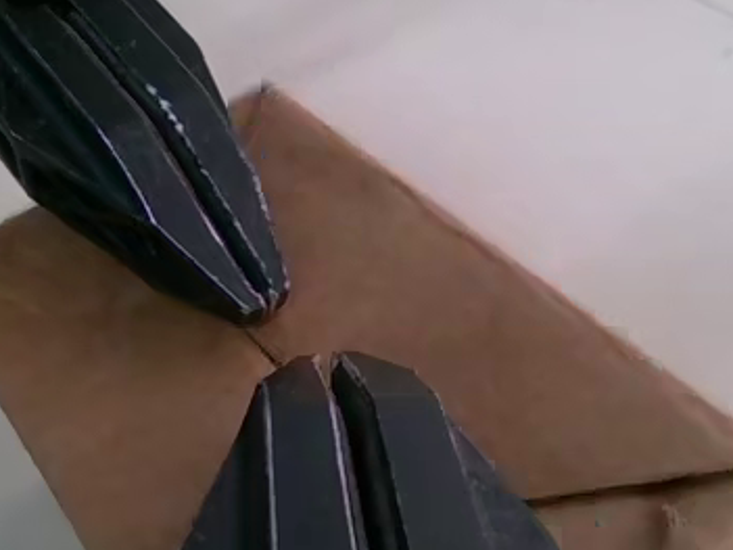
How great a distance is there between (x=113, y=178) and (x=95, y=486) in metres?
0.04

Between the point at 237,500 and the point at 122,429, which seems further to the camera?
the point at 122,429

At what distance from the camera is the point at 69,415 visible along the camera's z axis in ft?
0.36

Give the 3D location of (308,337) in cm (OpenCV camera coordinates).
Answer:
(-0.8, 0.9, 11.5)

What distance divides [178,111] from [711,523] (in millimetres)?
89

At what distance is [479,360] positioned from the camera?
0.11 meters

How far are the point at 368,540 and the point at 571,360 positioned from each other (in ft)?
0.16

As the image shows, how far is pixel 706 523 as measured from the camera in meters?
0.10

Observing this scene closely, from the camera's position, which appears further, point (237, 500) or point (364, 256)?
point (364, 256)

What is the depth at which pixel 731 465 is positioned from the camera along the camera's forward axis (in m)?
0.10

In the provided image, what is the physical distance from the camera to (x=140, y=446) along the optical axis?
10.6 cm

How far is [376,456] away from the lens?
0.233ft

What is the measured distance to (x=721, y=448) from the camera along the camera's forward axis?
0.328 feet

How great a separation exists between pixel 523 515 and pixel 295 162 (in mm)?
78

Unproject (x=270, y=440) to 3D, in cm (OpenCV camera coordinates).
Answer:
(-0.9, 1.5, 7.3)

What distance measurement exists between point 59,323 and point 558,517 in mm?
73

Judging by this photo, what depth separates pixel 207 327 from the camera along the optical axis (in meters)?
0.12

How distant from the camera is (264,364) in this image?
110 mm

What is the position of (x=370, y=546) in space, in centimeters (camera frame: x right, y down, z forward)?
(0.0, 2.2, 6.5)
